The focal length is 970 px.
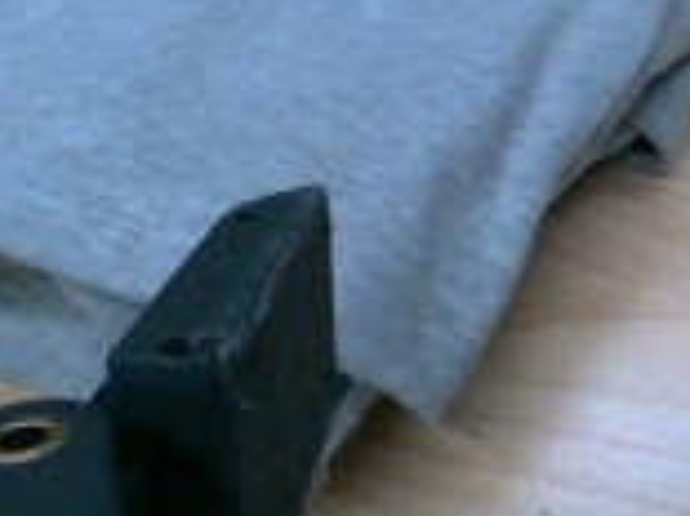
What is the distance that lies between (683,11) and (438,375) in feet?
0.333

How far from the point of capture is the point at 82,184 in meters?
0.186

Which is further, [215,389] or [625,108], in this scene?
[625,108]

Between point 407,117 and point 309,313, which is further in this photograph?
point 407,117

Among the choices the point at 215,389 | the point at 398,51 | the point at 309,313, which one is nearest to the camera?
the point at 215,389

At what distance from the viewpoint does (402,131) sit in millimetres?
182

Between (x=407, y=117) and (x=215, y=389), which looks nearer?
(x=215, y=389)

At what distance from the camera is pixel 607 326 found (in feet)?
0.655

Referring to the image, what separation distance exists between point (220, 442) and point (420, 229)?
104 mm

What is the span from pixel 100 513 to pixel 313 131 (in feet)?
0.418

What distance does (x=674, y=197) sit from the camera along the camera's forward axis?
0.216 metres

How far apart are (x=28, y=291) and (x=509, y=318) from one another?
10.5cm

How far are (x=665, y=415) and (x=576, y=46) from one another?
0.253 feet

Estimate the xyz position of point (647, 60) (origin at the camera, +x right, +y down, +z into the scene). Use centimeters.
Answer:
(6.3, -4.1, 19.3)

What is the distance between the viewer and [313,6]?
22.4 cm

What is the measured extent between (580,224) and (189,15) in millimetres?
102

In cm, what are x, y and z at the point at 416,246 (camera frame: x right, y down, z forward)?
(1.3, -0.2, 17.4)

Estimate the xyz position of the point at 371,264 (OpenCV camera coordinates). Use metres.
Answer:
(0.005, 0.001, 0.170)

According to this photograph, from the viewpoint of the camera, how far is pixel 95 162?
0.189m

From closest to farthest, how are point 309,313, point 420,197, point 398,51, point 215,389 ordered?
1. point 215,389
2. point 309,313
3. point 420,197
4. point 398,51

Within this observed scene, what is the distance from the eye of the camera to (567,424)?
0.618ft

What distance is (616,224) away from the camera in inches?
8.49

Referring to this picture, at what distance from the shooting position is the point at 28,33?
24.8 centimetres
